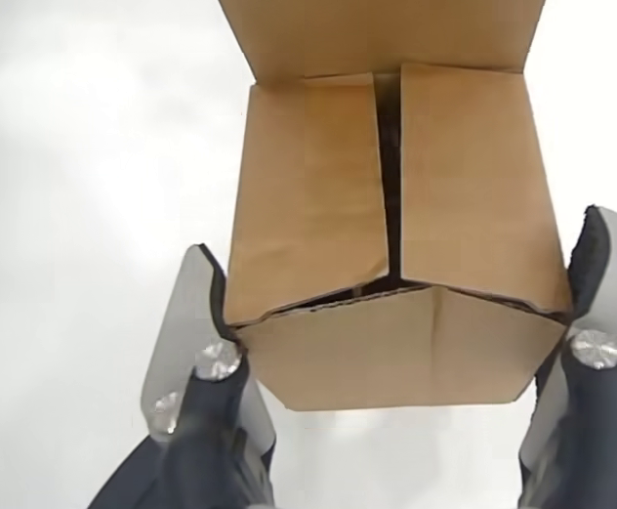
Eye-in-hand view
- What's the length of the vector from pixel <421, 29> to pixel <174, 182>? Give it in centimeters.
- 19.3 cm
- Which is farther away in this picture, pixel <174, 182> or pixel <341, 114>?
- pixel <174, 182>
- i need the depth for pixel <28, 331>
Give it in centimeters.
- 25.8 cm
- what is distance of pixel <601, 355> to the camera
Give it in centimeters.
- 6.9 cm
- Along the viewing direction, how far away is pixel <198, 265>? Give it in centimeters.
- 11.1 cm
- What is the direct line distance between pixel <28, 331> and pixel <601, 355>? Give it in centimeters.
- 26.4 cm
